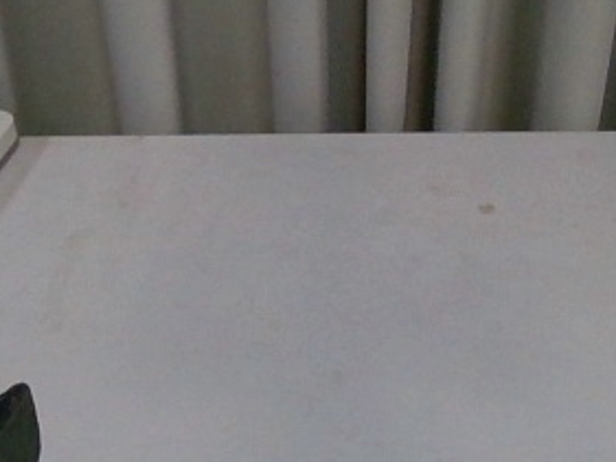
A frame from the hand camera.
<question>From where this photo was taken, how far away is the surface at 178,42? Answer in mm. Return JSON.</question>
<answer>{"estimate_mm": 574}</answer>
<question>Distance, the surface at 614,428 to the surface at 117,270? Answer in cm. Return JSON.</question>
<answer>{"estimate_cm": 23}</answer>
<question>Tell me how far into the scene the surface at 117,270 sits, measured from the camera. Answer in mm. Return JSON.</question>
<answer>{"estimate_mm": 421}</answer>
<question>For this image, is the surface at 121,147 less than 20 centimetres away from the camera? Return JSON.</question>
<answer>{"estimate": false}</answer>
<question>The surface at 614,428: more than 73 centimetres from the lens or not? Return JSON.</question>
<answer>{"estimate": false}</answer>
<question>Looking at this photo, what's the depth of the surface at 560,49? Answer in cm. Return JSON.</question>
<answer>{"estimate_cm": 54}</answer>
